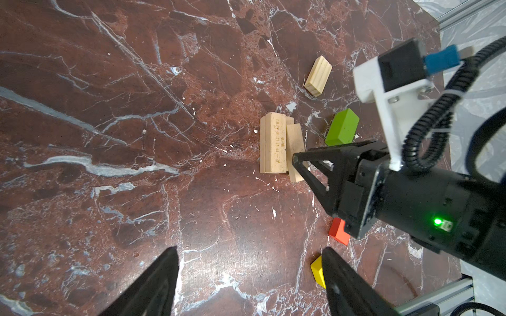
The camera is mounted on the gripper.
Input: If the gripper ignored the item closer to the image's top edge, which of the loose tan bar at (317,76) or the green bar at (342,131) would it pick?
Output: the green bar
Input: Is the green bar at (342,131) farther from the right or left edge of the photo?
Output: left
